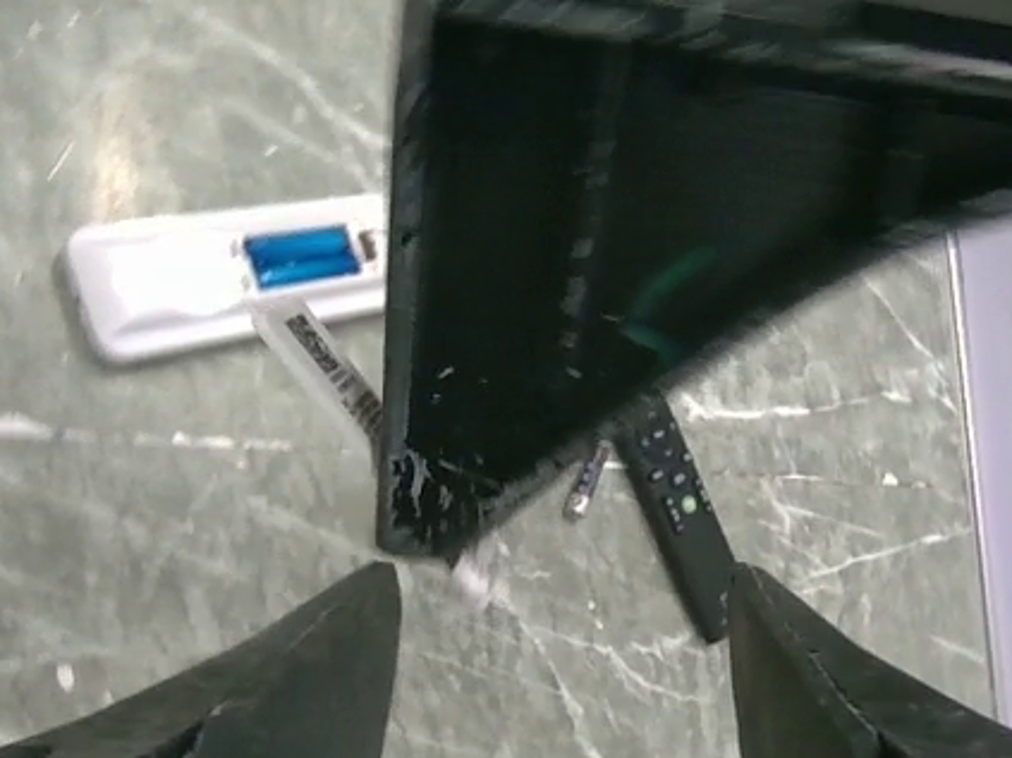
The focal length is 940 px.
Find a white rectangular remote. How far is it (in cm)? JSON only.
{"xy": [168, 285], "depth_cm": 33.9}
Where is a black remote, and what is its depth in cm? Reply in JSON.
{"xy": [651, 448], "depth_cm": 47.8}
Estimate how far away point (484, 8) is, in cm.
10.4
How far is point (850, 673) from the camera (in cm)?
9.9
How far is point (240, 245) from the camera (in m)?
0.356
